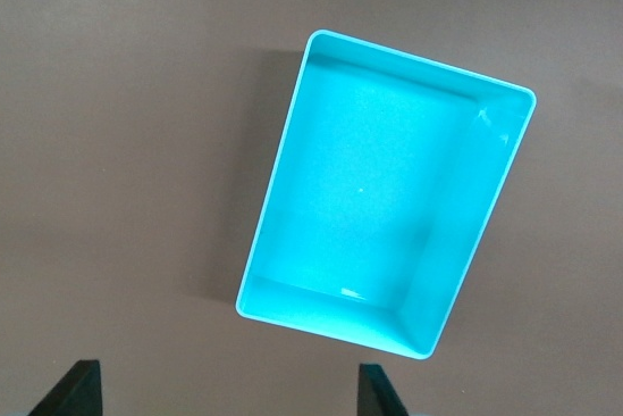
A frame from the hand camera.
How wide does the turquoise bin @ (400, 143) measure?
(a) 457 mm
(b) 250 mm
b
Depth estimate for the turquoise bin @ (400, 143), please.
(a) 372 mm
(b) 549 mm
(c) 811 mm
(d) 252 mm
b
